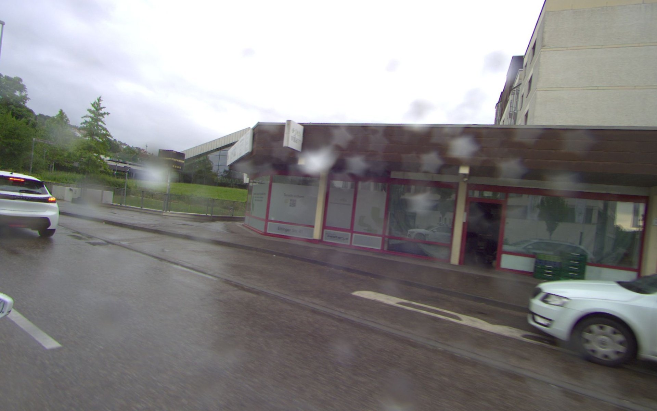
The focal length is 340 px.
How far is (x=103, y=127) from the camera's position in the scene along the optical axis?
134 ft

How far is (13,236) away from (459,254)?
11710mm

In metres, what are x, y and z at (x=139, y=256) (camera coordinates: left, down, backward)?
(4.43, 0.92, -7.84)

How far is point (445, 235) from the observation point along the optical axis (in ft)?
38.6

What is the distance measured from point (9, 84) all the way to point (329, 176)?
33.8 meters

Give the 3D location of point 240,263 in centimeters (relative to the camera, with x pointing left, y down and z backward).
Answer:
(215, 113, -814)

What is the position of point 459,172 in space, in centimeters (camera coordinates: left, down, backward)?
(-359, -113, -934)

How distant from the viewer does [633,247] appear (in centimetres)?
1034

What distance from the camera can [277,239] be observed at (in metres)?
13.3

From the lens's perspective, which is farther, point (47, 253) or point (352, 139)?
point (352, 139)

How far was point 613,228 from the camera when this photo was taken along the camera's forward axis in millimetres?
10062

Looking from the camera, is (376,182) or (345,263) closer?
(345,263)

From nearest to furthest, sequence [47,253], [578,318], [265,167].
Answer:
[578,318], [47,253], [265,167]

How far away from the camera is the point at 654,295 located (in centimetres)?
423

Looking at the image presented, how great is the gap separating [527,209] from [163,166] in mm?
18133

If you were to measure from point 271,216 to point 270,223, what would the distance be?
265mm

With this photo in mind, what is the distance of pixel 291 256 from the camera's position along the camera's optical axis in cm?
946

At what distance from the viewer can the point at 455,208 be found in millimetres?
11572

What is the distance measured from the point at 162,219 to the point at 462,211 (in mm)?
13985

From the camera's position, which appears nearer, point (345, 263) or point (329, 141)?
point (345, 263)

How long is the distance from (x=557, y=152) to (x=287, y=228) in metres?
9.47

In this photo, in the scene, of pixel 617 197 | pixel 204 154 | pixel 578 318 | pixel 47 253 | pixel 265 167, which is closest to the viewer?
pixel 578 318

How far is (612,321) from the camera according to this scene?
437 cm
